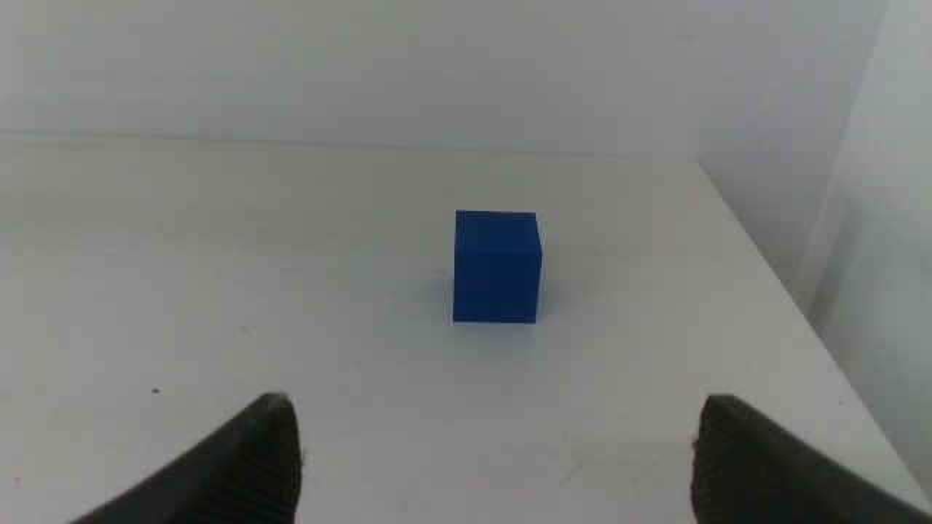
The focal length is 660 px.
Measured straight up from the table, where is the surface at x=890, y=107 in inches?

3.0 inches

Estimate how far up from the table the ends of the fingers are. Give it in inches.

5.9 inches

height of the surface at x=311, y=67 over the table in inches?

2.9 inches

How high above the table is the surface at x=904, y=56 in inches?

4.6 inches

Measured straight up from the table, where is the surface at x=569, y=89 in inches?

2.5 inches

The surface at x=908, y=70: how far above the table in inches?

4.3 inches

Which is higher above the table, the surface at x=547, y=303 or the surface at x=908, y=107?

the surface at x=908, y=107

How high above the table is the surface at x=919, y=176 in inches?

1.7 inches

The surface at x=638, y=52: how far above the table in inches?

3.9 inches

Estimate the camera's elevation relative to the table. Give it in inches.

9.4 inches

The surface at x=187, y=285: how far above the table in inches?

0.0 inches

